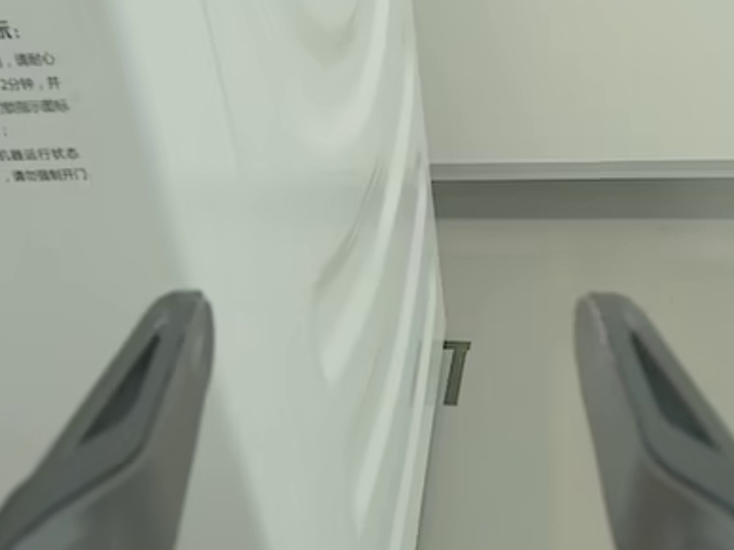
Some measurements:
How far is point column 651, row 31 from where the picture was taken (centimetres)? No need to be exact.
88
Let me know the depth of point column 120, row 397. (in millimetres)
96
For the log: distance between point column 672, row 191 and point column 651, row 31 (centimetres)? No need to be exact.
24
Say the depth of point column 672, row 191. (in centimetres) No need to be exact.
106
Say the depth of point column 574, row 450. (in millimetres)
764
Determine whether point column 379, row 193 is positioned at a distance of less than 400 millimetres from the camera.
Nope
